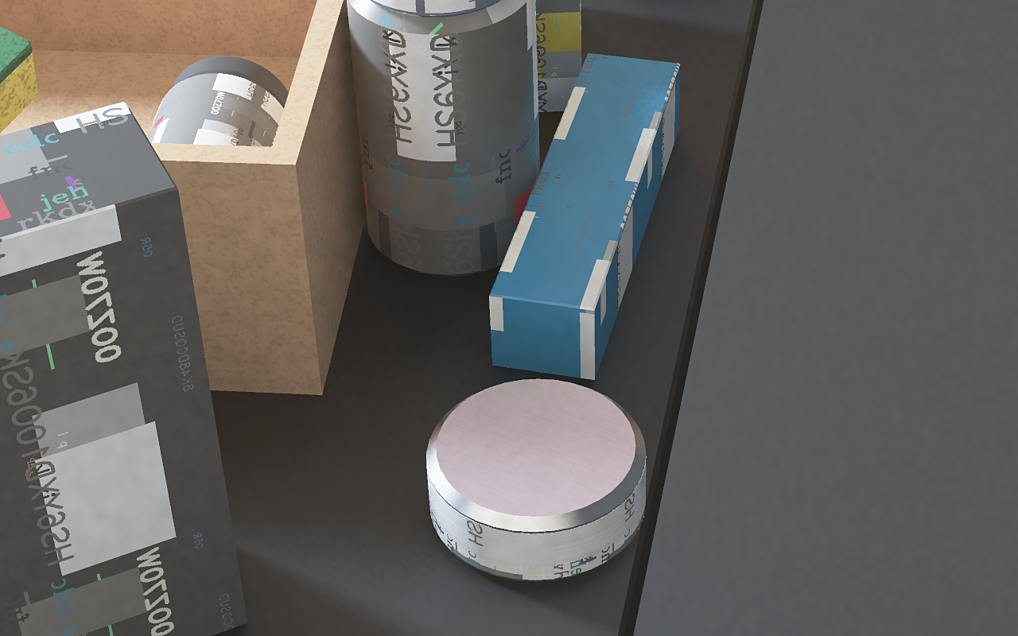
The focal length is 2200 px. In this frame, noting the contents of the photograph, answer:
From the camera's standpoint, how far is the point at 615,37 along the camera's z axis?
1.130 metres

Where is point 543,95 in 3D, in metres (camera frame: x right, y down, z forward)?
(0.017, -0.109, 1.073)

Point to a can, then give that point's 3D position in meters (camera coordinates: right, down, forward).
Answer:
[537, 479], at (0.011, 0.061, 0.835)

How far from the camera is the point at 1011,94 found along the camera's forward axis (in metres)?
2.293

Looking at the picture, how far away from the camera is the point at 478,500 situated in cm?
82.7

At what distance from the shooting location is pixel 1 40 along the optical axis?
982 mm

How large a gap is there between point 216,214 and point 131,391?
0.483 feet

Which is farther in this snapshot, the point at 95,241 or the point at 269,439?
the point at 269,439

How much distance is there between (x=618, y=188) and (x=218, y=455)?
0.266 metres

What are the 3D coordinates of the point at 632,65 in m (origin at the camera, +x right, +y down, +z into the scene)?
(0.058, -0.119, 1.039)

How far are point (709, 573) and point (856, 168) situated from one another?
1.892ft

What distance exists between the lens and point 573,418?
33.86 inches

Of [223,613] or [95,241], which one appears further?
[223,613]

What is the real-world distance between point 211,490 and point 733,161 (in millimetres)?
1491

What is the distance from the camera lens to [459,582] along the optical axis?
2.766 ft

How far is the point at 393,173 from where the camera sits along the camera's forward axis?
95.1 cm

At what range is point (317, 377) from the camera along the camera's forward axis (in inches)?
36.27

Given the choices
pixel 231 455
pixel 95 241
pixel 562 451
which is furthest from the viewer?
pixel 231 455
